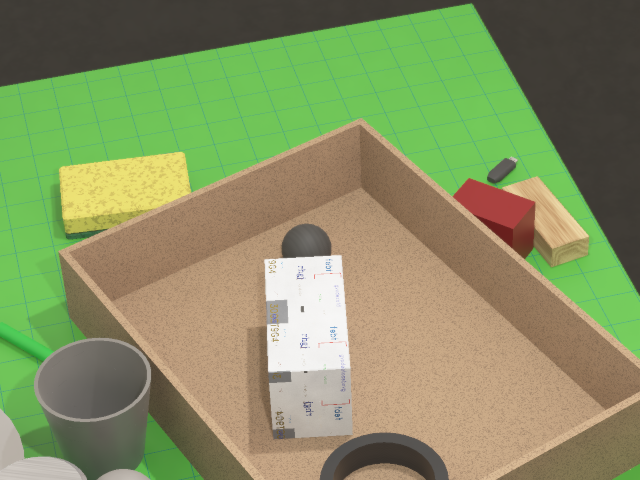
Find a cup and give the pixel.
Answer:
[96, 393]

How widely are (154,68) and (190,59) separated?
0.122ft

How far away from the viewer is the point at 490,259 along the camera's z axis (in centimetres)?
150.7

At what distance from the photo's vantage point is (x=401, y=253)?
5.220ft

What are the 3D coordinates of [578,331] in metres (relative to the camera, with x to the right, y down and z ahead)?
(0.201, 0.071, 1.432)

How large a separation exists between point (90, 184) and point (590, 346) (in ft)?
1.589

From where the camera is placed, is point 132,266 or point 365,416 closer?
point 365,416

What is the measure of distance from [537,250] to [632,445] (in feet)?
0.842

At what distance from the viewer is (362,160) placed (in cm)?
163.6

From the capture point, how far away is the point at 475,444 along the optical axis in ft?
4.665

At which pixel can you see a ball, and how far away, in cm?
(306, 242), 154.7 cm

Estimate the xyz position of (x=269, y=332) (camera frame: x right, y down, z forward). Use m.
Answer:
(-0.039, 0.071, 1.416)

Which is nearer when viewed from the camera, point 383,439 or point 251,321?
point 383,439

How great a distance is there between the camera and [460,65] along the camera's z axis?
179.9 centimetres

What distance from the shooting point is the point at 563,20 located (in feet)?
11.137

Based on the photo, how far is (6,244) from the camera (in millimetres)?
1623

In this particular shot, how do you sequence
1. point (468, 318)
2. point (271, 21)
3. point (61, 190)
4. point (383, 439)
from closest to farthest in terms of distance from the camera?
point (383, 439)
point (468, 318)
point (61, 190)
point (271, 21)

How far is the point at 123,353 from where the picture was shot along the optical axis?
1.410m

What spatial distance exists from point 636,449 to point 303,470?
25.3 centimetres
